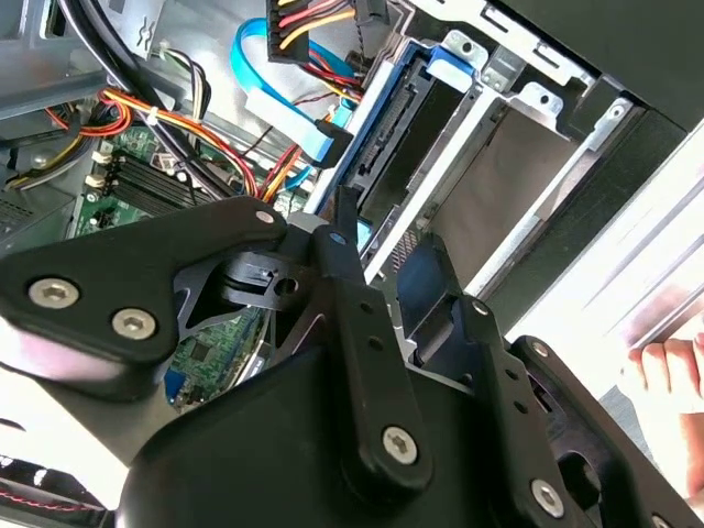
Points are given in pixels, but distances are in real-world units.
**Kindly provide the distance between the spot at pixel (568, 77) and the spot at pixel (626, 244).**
About 27.3cm.

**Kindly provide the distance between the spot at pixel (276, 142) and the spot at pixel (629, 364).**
About 37.7cm.

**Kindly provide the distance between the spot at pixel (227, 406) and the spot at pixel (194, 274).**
About 3.1cm.

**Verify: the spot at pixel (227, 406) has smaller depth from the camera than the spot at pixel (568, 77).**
Yes.

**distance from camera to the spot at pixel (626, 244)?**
About 36.7cm.

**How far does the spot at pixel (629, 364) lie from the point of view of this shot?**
About 40.5cm.

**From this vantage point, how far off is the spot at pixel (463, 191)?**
About 31.3cm.

